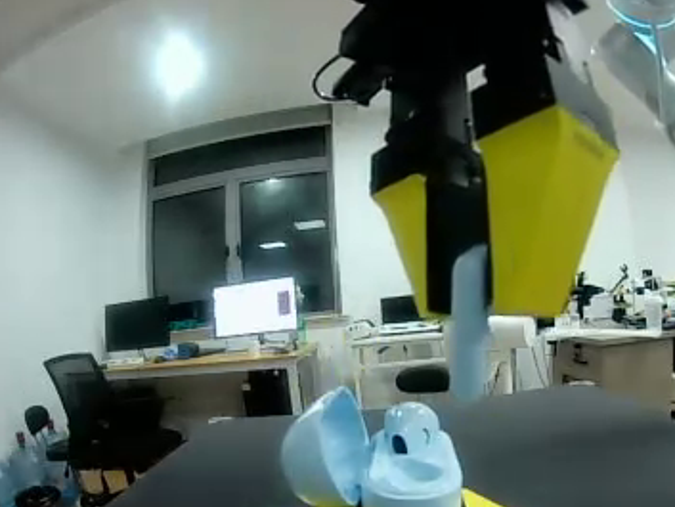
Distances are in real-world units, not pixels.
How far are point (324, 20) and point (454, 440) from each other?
2297 millimetres

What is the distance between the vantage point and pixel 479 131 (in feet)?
0.242

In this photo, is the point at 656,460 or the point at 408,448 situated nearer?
the point at 408,448

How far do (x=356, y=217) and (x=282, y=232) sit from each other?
1.822ft

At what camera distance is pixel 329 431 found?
9.3cm

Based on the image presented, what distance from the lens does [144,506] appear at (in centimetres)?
30.8

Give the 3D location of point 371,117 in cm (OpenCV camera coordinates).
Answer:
(22.2, -103.2, 292.1)

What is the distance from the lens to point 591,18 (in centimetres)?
173.9

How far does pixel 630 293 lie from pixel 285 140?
8.579 feet

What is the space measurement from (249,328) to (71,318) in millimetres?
1296

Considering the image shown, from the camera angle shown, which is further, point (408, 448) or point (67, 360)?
point (67, 360)

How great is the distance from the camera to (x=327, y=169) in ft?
9.651

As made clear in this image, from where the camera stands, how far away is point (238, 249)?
294.5cm

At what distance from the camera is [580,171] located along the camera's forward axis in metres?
0.063

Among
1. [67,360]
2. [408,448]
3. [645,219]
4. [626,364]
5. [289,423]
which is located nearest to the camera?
[408,448]

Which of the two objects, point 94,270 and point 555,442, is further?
point 94,270

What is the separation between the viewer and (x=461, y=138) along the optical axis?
0.100 m

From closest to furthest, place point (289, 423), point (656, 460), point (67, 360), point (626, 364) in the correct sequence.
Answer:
point (656, 460), point (289, 423), point (626, 364), point (67, 360)

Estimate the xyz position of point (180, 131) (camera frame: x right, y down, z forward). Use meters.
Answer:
(-1.315, -1.058, 3.082)

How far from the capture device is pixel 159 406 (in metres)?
2.166

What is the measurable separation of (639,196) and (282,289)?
270.6cm

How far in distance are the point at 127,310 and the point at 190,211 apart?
0.946 meters

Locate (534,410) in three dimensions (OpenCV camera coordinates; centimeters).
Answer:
(28.4, 22.1, 49.9)
